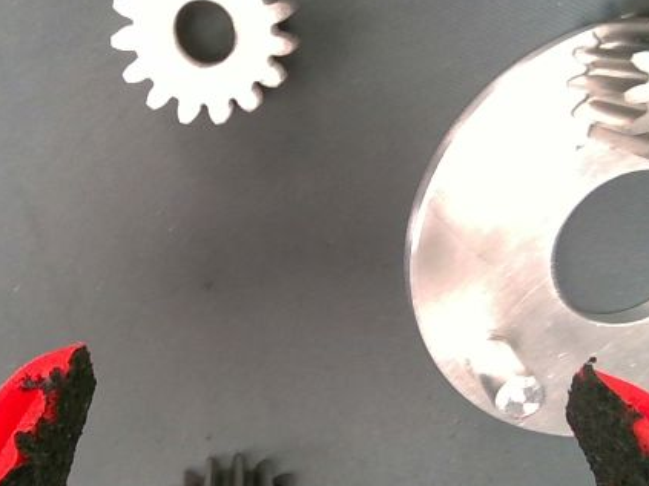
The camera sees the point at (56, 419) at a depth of 7.9 cm.
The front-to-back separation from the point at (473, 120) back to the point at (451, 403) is 4.4 cm.
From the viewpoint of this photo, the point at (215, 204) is 17.6 cm away.
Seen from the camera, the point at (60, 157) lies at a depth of 16.4 cm.
